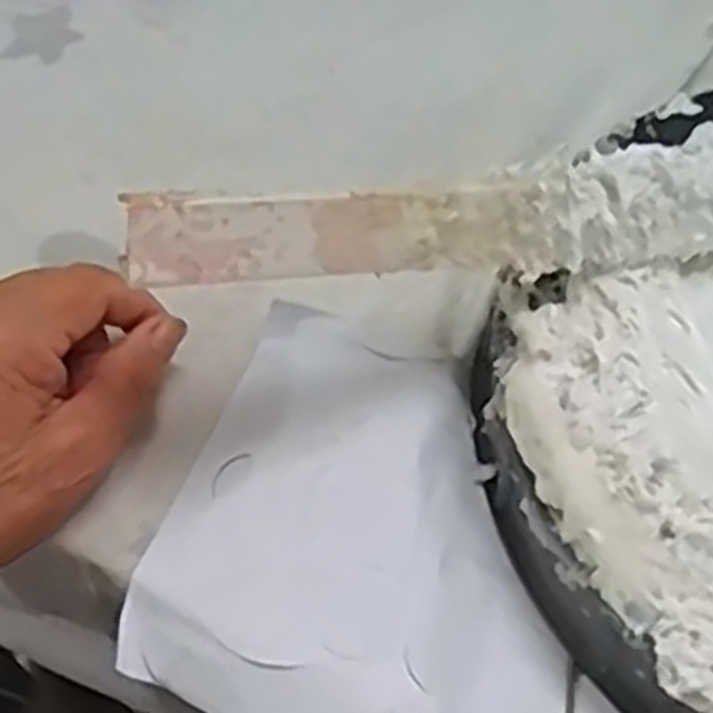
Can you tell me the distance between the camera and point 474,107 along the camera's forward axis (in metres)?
0.45

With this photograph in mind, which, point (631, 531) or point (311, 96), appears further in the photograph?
point (311, 96)

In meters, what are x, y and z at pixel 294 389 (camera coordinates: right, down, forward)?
(-0.022, 0.011, 0.357)

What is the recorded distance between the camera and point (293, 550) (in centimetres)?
32.2

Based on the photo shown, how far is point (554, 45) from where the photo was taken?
0.48 m

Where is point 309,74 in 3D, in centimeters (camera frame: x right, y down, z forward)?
(-2.2, -13.0, 46.6)

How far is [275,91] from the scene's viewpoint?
18.13 inches

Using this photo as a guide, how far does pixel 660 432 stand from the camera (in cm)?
30.2

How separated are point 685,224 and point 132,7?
0.976ft

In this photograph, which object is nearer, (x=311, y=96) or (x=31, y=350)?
(x=31, y=350)

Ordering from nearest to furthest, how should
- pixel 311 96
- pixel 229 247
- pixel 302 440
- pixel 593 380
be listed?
pixel 229 247, pixel 593 380, pixel 302 440, pixel 311 96

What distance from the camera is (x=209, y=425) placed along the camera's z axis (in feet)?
1.17

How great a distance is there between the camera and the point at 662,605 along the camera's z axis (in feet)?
0.90

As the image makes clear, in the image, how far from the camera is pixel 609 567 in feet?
0.92

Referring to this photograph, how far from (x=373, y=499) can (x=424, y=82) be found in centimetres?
22.1

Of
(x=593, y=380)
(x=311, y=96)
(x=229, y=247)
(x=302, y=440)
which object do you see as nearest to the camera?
(x=229, y=247)

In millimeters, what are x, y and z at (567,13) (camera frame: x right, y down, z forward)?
(100, -163, 492)

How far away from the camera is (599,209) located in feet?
1.04

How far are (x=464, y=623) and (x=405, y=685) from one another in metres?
0.03

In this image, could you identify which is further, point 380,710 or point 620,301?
point 620,301

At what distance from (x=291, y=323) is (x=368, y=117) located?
13.1 cm

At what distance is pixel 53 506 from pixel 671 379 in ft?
0.64
